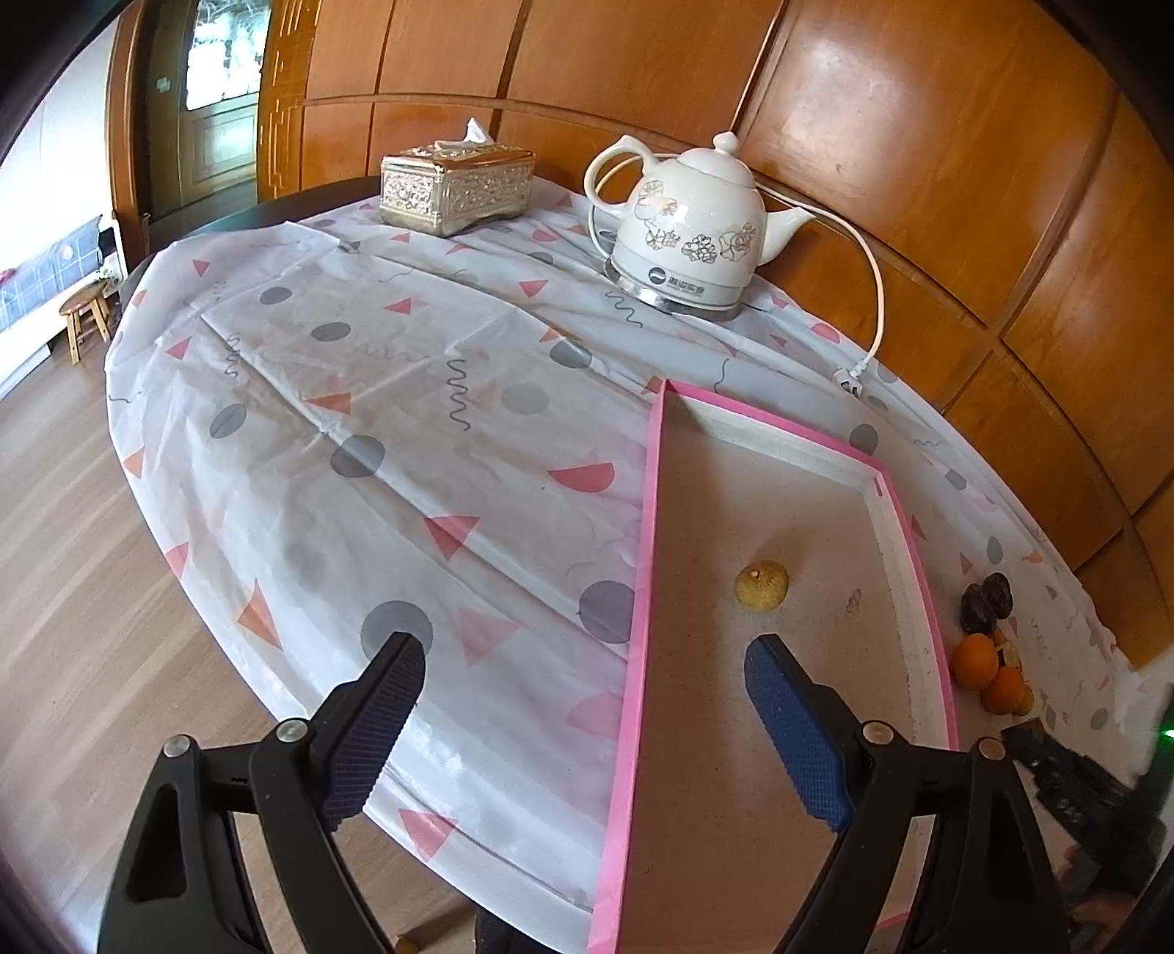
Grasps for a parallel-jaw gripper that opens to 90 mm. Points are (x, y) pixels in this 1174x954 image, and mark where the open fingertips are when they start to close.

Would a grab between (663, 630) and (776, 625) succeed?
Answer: No

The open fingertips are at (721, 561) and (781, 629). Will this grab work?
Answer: Yes

